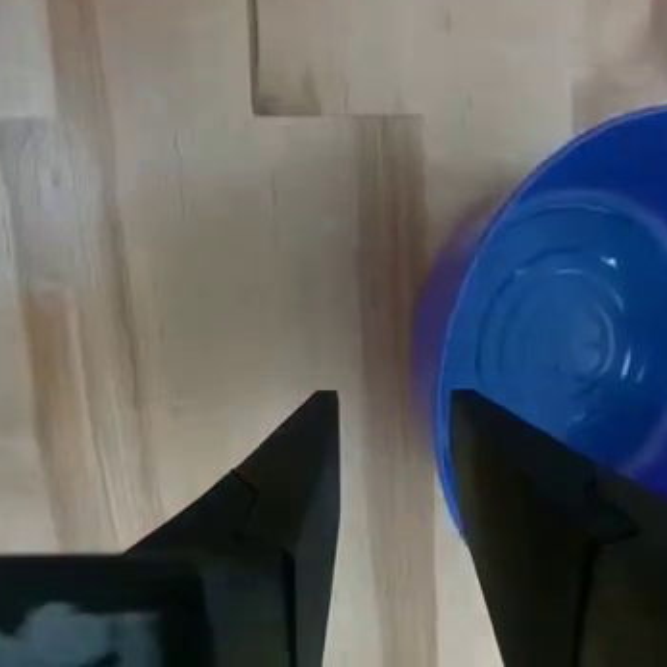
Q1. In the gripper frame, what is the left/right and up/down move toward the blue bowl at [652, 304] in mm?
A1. 72 millimetres to the right; 1 millimetre up

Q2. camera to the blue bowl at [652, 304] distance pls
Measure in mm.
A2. approx. 170 millimetres

